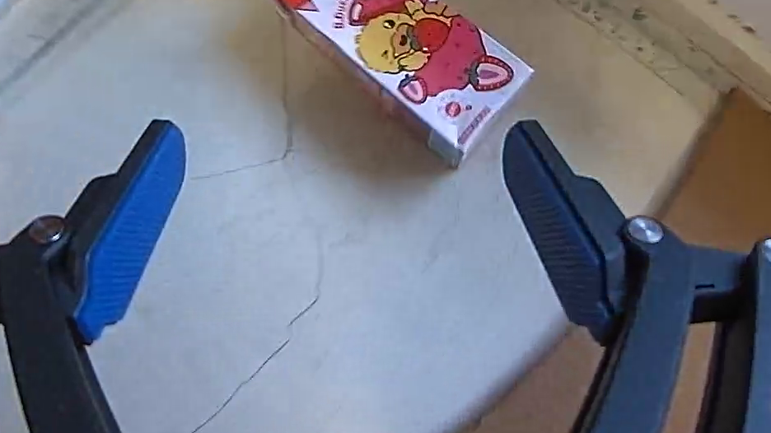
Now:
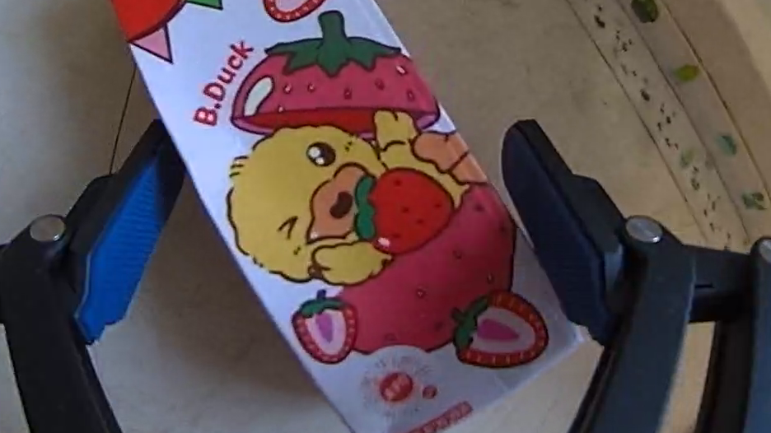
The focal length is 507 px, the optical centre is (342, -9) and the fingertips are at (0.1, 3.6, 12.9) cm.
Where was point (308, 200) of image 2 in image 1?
[389, 42]
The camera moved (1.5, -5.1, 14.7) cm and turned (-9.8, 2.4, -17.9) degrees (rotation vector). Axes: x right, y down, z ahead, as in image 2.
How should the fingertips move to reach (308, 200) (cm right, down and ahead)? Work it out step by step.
Same point in image 1: (389, 42)
Lens distortion: small
Corrected for the turn = (389, 42) rotated by (9.8, -2.4, 17.9) degrees = (363, -35)
Parallax in y = -35 - 200 = -235 px
Pixels from centre = -35 - (-9) = -26 px
Depth = (focal length * move down - pixels from centre * move ahead) / parallax = (507 * (-5.1) - (-26) * 14.7) / (-235) = (-2585.7 - (-382.2)) / (-235) = -2203.5 / (-235) = 9.4 cm
Right of the camera ≈ -0.7 cm
Down from the camera ≈ 4.1 cm
Offset = (right, down, depth) - fingertips = (-0.7, 4.1, 9.4) - (0.1, 3.6, 12.9) = (-0.8, 0.5, -3.5) cm
Would the fingertips close on that exact spot? maybe
